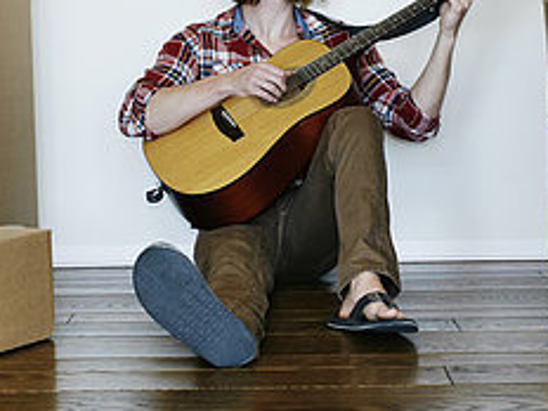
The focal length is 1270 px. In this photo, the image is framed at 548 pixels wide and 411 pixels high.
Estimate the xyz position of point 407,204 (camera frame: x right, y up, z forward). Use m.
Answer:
(0.29, 0.00, 2.75)

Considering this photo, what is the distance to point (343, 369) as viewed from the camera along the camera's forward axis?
1791 millimetres

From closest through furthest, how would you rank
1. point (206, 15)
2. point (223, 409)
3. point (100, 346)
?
point (223, 409) < point (100, 346) < point (206, 15)

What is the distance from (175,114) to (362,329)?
21.3 inches

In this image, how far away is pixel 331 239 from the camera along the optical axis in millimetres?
2320

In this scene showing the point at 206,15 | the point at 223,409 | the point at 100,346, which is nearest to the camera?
the point at 223,409

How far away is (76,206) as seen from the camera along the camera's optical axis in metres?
2.76

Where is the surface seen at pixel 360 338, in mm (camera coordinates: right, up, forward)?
(136, -210, 1990)

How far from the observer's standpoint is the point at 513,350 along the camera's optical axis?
190 cm

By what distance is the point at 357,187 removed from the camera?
81.9 inches

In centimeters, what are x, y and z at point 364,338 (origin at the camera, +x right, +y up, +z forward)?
(14, -21, 199)

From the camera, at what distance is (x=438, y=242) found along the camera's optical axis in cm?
275

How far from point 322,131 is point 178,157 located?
10.2 inches

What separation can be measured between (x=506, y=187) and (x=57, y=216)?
3.19ft

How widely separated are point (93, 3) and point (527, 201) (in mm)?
1027

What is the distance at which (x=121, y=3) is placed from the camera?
273 cm

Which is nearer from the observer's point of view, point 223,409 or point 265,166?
point 223,409

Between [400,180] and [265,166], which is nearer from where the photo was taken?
[265,166]

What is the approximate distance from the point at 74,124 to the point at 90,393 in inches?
45.3

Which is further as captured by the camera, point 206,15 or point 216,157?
point 206,15

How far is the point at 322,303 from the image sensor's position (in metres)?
2.29

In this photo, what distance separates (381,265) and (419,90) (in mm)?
489

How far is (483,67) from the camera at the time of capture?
269cm
